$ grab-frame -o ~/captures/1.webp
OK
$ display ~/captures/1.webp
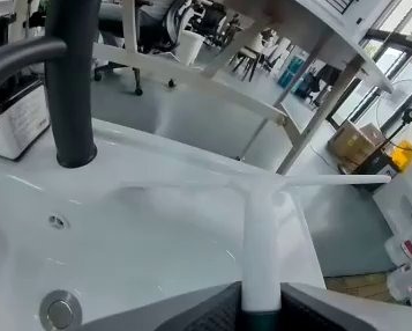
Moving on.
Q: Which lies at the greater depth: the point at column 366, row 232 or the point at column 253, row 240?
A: The point at column 366, row 232
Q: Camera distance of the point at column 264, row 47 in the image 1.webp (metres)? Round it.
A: 2.5 meters
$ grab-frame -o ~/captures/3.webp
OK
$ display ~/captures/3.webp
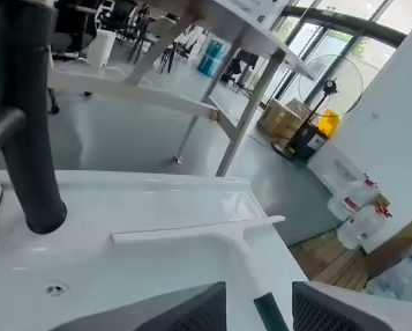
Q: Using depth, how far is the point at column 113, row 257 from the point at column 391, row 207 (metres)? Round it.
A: 2.6 meters
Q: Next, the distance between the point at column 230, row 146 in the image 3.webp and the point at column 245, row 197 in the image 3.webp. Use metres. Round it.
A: 0.4 meters
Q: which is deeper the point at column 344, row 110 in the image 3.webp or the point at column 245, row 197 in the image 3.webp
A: The point at column 344, row 110 in the image 3.webp
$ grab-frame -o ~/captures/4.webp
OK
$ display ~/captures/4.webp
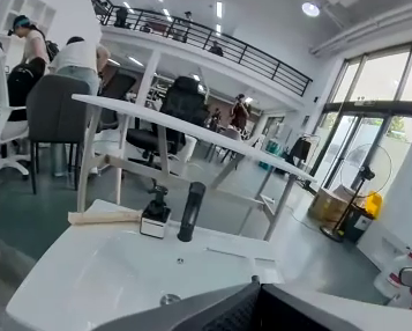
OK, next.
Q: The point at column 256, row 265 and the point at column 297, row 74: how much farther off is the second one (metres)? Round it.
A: 5.0 meters
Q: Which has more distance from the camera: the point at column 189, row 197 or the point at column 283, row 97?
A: The point at column 283, row 97
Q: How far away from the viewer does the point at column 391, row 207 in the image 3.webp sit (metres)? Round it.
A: 1.3 meters
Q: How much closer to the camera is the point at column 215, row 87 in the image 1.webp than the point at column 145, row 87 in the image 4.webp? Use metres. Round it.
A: 5.0 meters
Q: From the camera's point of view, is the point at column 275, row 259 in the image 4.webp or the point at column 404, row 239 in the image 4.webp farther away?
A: The point at column 404, row 239 in the image 4.webp
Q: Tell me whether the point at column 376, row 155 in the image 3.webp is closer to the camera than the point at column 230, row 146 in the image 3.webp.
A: No
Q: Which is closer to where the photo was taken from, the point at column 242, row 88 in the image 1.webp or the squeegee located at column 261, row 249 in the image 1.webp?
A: The squeegee located at column 261, row 249 in the image 1.webp
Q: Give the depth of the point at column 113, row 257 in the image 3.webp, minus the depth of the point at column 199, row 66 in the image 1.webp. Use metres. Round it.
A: -2.2 meters
